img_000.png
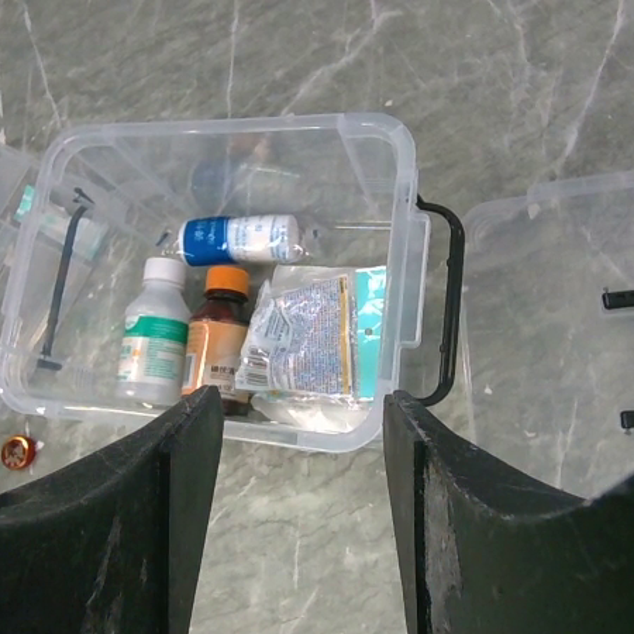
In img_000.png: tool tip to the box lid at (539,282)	25.3 centimetres
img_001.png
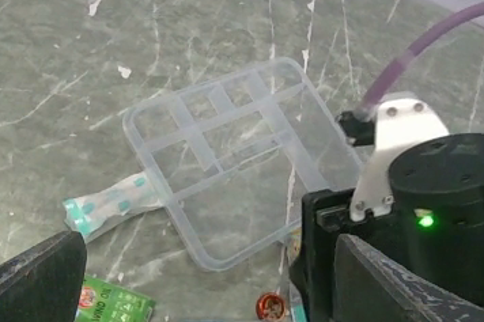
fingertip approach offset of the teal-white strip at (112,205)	17.3 centimetres
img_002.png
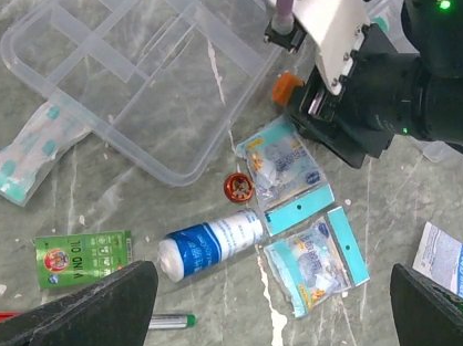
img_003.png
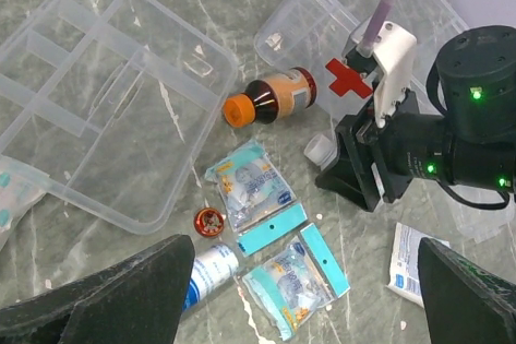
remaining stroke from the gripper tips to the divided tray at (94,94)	20.9 centimetres
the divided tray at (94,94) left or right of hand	Left
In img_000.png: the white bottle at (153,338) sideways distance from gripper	10.8 centimetres left
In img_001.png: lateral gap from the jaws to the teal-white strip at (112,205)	9.6 centimetres left
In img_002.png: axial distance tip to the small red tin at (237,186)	18.5 centimetres
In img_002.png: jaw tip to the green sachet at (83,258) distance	19.8 centimetres
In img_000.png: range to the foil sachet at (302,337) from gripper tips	18.7 centimetres
